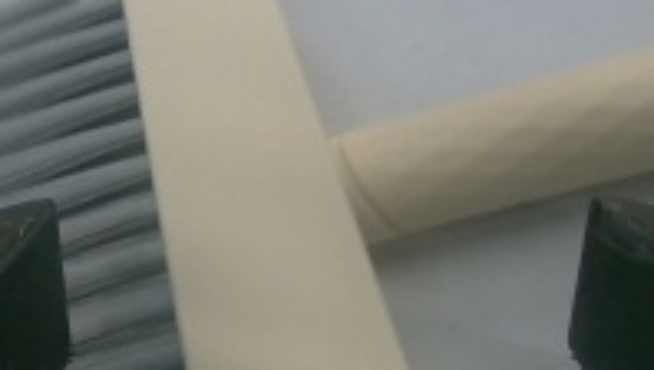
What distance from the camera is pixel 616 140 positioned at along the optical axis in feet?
0.420

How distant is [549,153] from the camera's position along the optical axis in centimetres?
12.8

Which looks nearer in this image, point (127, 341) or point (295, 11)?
point (127, 341)

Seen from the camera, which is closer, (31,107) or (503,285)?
(503,285)

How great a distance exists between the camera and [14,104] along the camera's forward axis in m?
0.163

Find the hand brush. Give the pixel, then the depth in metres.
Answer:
[282,282], 0.086 metres

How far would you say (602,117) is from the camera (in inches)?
5.06

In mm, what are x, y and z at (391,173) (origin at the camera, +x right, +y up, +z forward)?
(11, 2, 123)

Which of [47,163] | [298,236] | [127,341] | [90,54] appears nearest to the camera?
[298,236]

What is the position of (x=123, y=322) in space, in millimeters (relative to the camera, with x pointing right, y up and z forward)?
(-34, -23, 117)

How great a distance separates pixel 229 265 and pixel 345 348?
0.019m

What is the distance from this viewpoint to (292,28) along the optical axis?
0.170 meters

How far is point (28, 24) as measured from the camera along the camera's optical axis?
0.180 m

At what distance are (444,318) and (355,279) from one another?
42 millimetres

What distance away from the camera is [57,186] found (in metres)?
0.143

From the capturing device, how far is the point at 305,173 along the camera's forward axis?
98 millimetres

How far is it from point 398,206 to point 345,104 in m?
0.035

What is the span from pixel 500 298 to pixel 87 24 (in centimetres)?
11.8
